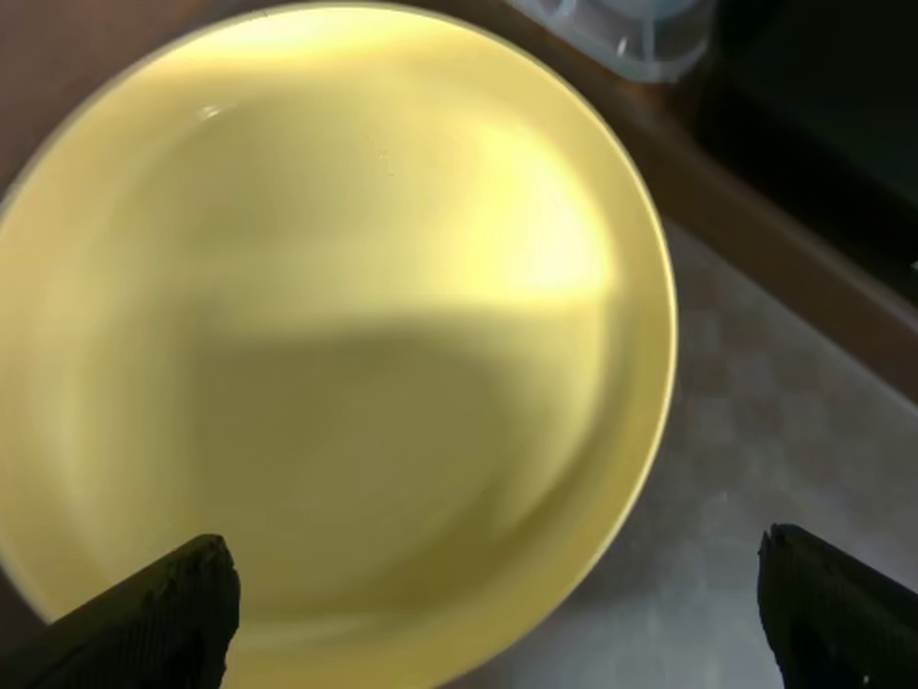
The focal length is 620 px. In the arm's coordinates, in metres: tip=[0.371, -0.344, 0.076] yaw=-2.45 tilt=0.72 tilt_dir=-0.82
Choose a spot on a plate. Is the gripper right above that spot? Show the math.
Plate: pixel (312, 326)
Going straight down, the gripper lands at: (495, 545)
Gap right in the image ≈ -0.053 m
Gap up in the image ≈ 0.058 m
Image right, in the arm's axes = (cos(yaw), sin(yaw)) = (cos(-2.45), sin(-2.45)) = (-0.770, -0.638)
Image up, in the arm's axes = (-sin(yaw), cos(yaw)) = (0.638, -0.770)
Move = gap right · image right + gap up · image up = -0.053 · (-0.770, -0.638) + 0.058 · (0.638, -0.770) = (0.078, -0.011) m
New position = tip + move = (0.371, -0.344) + (0.078, -0.011) = (0.449, -0.355) m
Distance to move = √(0.078² + (-0.011)²) = 0.079 m
Lined up (within 0.02 m)? 0.079 ≥ 0.02, so no
